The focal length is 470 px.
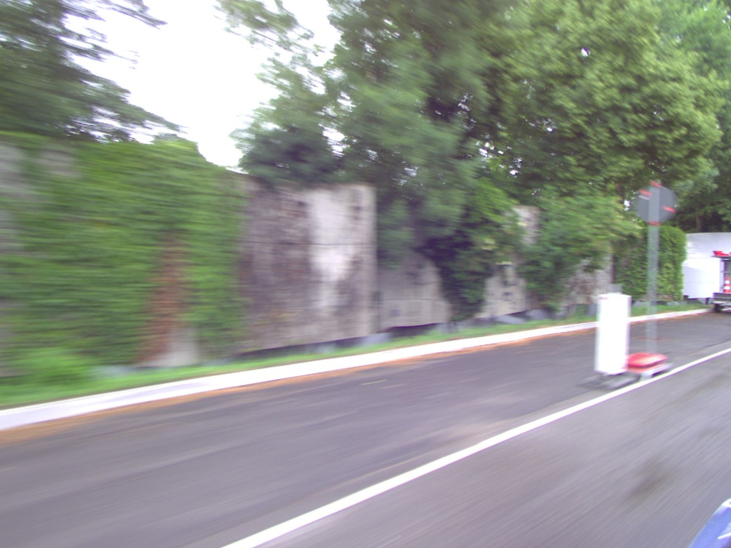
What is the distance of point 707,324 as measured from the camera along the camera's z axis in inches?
594

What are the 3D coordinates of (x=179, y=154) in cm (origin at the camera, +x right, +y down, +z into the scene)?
(-330, -205, 833)

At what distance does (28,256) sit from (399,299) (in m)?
10.2

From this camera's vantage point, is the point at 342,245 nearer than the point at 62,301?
No

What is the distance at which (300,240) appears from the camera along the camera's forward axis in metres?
11.8

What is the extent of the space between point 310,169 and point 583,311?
34.4 feet

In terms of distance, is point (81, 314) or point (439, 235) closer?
point (81, 314)

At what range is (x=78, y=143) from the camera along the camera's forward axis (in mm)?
8266

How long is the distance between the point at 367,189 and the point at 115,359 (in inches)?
265

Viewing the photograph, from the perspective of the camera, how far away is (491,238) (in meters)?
13.9

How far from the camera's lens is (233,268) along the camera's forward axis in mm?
10313

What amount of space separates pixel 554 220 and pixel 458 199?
3473 mm

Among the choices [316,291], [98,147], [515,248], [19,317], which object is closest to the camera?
[19,317]

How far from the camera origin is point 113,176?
841cm

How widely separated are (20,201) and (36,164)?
0.68m

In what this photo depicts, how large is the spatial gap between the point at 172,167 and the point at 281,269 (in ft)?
12.6

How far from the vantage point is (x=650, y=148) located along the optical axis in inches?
743

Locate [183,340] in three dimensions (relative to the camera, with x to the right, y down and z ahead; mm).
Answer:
(-3274, 1143, 8453)

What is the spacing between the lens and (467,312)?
15.3 m

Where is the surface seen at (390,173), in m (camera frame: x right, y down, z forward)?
(0.68, -2.59, 12.67)

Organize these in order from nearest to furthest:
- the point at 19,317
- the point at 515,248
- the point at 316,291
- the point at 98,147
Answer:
1. the point at 19,317
2. the point at 98,147
3. the point at 316,291
4. the point at 515,248

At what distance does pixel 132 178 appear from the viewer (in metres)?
8.38

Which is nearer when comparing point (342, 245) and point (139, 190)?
point (139, 190)
